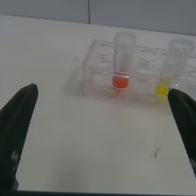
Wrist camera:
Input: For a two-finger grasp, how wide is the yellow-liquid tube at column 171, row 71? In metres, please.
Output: about 0.028 m
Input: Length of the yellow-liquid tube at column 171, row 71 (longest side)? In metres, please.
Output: about 0.102 m
